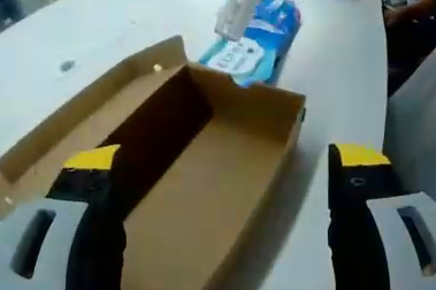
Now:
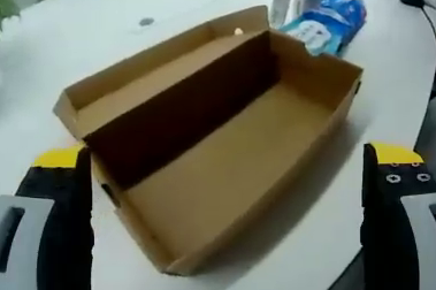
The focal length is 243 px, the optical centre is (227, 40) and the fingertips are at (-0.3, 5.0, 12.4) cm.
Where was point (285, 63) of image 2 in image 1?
[215, 98]
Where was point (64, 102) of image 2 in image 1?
out of view
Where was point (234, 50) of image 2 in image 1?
[155, 93]
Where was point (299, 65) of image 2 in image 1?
[230, 98]
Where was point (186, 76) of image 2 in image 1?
[112, 131]
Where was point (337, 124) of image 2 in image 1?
[289, 157]
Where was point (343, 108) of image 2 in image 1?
[292, 141]
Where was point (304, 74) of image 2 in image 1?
[238, 107]
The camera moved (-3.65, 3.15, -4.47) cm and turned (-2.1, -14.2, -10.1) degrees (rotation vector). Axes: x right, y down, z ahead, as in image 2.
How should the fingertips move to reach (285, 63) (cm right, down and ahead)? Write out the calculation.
In image 1: (215, 98)
Lens distortion: small
With the camera's turn undone = (215, 98) rotated by (2.1, 14.2, 10.1) degrees = (266, 92)
Parallax in y = 92 - 63 = 29 px
Pixels from centre = 92 - 40 = 52 px
Depth = (focal length * move down - pixels from centre * move ahead) / parallax = (243 * 3.15 - 52 * (-4.47)) / 29 = (765.45 - (-232.44)) / 29 = 997.89 / 29 = 34.4 cm
Right of the camera ≈ 8.4 cm
Down from the camera ≈ 3.4 cm
From the fingertips = (right, down, depth) - fingertips = (8.4, 3.4, 34.4) - (-0.3, 5.0, 12.4) = (8.7, -1.6, 22.0) cm
Is that point where the fingertips would close? no
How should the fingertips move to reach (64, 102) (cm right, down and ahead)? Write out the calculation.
In image 1: out of view, so can't triangulate
Estimated depth ≈ 25.7 cm
Right of the camera ≈ -21.1 cm
Down from the camera ≈ 8.1 cm
From the fingertips = (right, down, depth) - fingertips = (-21.1, 8.1, 25.7) - (-0.3, 5.0, 12.4) = (-20.8, 3.1, 13.3) cm
Is that point where the fingertips would close? no
